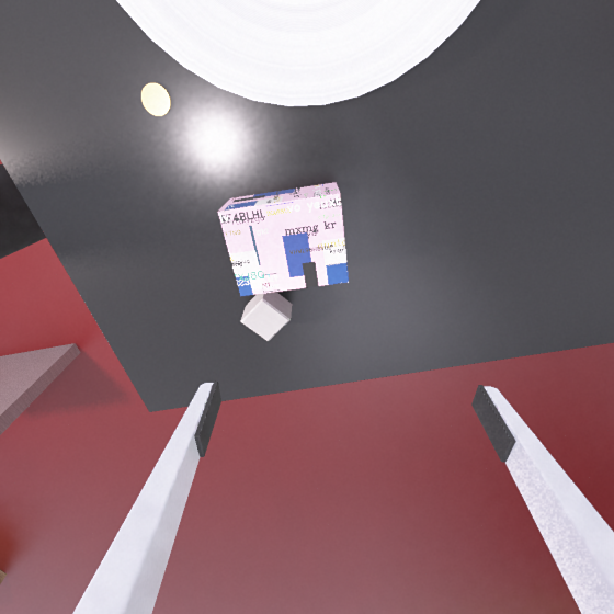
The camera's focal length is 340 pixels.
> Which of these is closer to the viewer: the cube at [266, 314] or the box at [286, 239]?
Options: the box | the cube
the box
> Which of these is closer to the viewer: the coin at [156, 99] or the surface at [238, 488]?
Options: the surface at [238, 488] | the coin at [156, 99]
the coin at [156, 99]
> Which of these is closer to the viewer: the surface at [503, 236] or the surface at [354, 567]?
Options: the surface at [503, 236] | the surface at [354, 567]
the surface at [503, 236]
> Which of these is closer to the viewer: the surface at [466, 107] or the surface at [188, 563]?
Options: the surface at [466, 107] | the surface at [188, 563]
the surface at [466, 107]
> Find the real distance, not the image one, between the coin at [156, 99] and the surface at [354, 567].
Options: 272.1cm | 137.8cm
272.1cm
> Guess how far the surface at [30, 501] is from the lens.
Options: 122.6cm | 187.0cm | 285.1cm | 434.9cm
187.0cm
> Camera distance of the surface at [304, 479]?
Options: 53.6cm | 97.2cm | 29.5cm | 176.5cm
176.5cm
